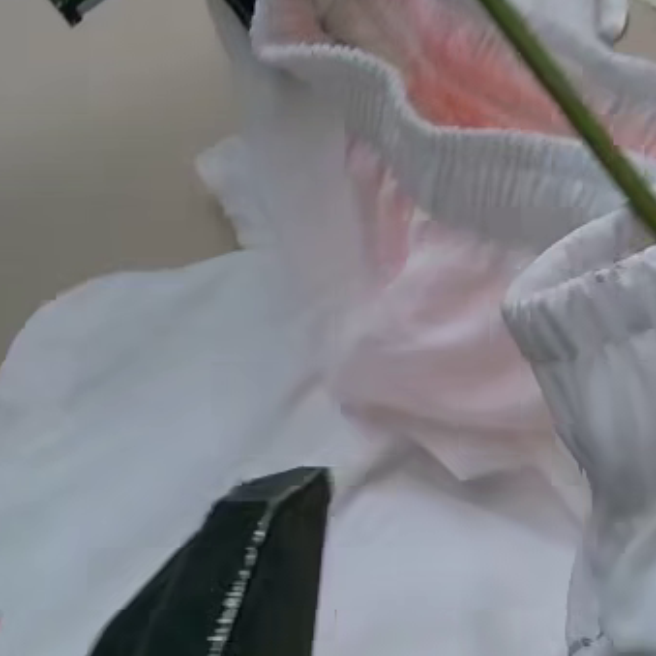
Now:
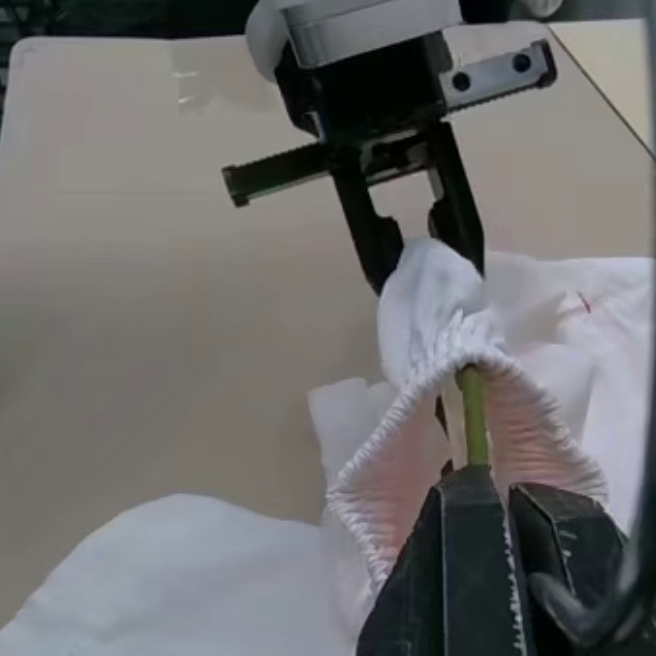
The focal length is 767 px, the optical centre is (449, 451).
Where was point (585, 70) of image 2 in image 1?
out of view
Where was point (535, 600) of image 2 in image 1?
on the gripper
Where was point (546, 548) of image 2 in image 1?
on the gripper
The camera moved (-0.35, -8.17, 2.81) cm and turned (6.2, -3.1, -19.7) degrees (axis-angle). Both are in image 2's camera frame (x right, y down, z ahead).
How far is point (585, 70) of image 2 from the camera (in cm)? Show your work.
Match in image 1: out of view, so can't triangulate
Depth by eye ~ 56.1 cm
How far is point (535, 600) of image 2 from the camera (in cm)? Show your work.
Match in image 1: it moves with the camera, so can't triangulate
Depth by eye ~ 6.9 cm
